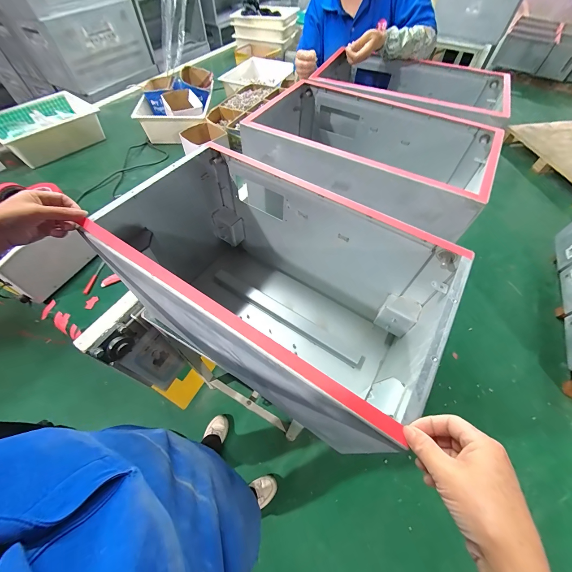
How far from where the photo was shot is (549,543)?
1.012 m

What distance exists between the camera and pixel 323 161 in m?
0.550

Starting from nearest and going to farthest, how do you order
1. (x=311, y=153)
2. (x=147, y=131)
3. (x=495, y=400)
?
1. (x=311, y=153)
2. (x=147, y=131)
3. (x=495, y=400)

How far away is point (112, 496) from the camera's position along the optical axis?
0.210 m

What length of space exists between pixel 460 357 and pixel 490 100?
1.143 m

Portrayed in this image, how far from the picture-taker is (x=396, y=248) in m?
0.470

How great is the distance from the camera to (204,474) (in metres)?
0.403

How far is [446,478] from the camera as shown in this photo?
0.199m

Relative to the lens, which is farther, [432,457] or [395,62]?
[395,62]

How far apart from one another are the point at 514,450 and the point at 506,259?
1.193 metres

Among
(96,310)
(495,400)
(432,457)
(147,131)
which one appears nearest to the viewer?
(432,457)

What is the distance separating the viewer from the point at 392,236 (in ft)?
1.493

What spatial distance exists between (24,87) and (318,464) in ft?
9.043

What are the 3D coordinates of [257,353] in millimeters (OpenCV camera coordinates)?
(-33, 81, 310)

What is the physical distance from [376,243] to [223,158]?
1.195 ft

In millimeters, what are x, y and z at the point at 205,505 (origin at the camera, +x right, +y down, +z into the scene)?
(-108, 296, 351)

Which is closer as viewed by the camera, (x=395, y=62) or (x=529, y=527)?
(x=529, y=527)

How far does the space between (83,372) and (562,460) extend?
7.206ft

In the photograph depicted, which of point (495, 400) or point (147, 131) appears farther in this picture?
point (495, 400)

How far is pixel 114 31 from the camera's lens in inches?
61.37

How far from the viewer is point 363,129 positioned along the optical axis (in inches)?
29.57

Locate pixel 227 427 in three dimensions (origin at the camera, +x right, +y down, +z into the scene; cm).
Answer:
(-26.1, 62.6, 115.5)

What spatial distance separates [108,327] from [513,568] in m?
0.739
